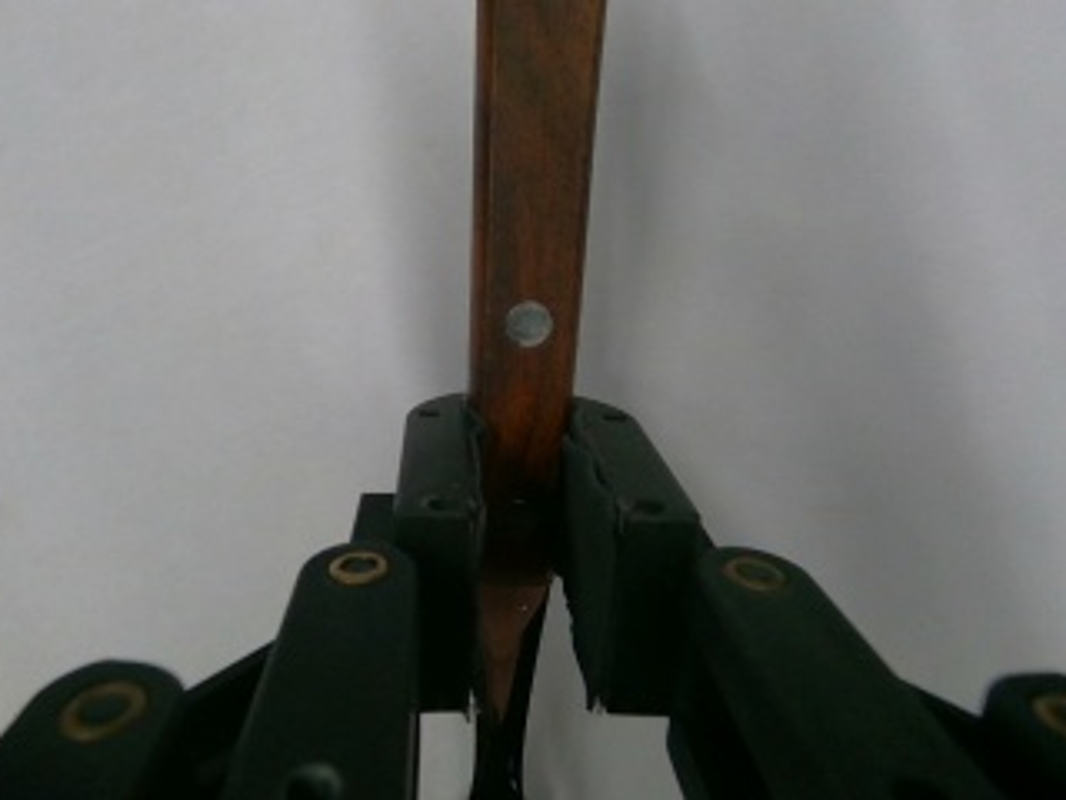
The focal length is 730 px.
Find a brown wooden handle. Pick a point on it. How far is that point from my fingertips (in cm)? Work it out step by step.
Where the fingertips would meet: at (500, 442), depth ≈ 11.2 cm
Brown wooden handle: at (537, 35), depth ≈ 7.0 cm
Forward = object depth − fingertip depth = 7.0 − 11.2 = -4.2 cm
Right of the fingertips ≈ 0.0 cm
Down from the fingertips ≈ -4.2 cm
Distance = √(forward² + right² + down²) = √((-4.2)² + 0.0² + (-4.2)²) = 5.9 cm
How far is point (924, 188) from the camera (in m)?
0.121
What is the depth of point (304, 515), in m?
0.125
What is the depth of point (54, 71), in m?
0.127
